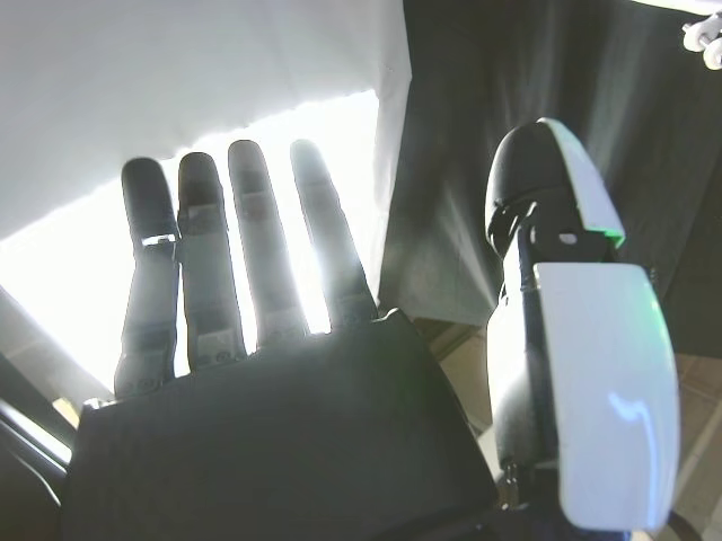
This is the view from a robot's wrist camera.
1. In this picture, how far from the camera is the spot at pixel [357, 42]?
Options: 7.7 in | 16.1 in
16.1 in
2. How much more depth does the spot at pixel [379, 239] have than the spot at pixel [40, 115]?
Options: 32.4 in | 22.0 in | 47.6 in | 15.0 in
15.0 in
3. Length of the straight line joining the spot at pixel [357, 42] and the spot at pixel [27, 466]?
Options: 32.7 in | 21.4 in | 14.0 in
21.4 in
